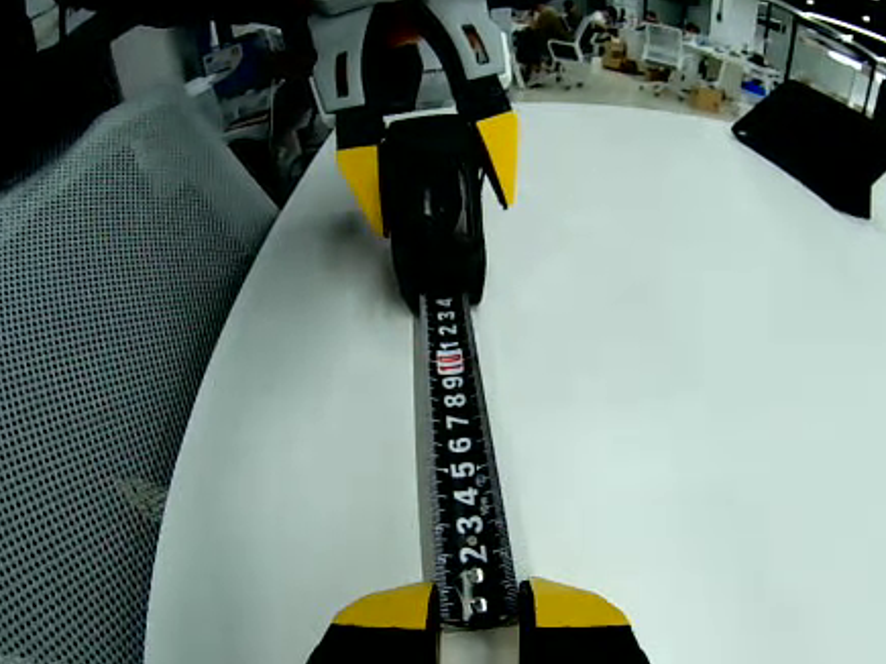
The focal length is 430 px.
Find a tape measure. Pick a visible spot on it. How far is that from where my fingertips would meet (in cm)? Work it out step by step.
Where the fingertips would meet: at (493, 566), depth ≈ 12.5 cm
Tape measure: at (473, 577), depth ≈ 11.3 cm
Ahead = object depth - fingertip depth = 11.3 - 12.5 = -1.2 cm
Right of the fingertips ≈ -0.6 cm
Down from the fingertips ≈ -0.2 cm
Straight-line distance = sqrt(ahead^2 + right^2 + down^2) = sqrt((-1.2)^2 + (-0.6)^2 + (-0.2)^2) = 1.4 cm
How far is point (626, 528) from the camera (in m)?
0.133
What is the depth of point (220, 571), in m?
0.124
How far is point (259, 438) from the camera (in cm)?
16.2
